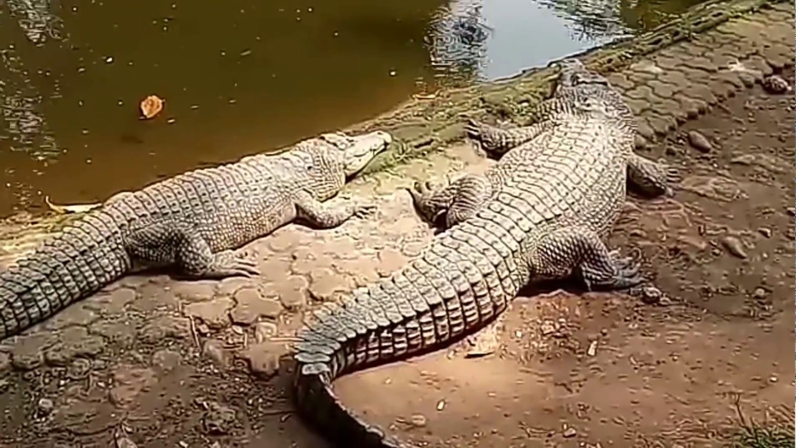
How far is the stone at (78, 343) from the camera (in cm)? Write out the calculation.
Endpoints: (43, 357), (103, 338)
Real size: about 21.5 cm
Apparent size = sqrt((103 - 43)^2 + (357 - 338)^2) = 63 px
Focal length: about 940 px
Distance = focal length * real size / apparent size = 940 * 21.5 / 63 = 320.8 cm
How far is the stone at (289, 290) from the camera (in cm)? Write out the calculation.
Endpoints: (265, 291), (307, 291)
Real size: about 16.0 cm
Apparent size = 307 - 265 = 42 px
Distance = focal length * real size / apparent size = 940 * 16.0 / 42 = 358.1 cm
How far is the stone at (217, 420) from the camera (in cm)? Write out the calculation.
Endpoints: (202, 419), (236, 419)
Real size: about 10.6 cm
Apparent size = 236 - 202 = 34 px
Distance = focal length * real size / apparent size = 940 * 10.6 / 34 = 293.1 cm
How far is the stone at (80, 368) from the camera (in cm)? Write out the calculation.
Endpoints: (66, 368), (91, 368)
Real size: about 8.2 cm
Apparent size = 91 - 66 = 25 px
Distance = focal length * real size / apparent size = 940 * 8.2 / 25 = 308.3 cm
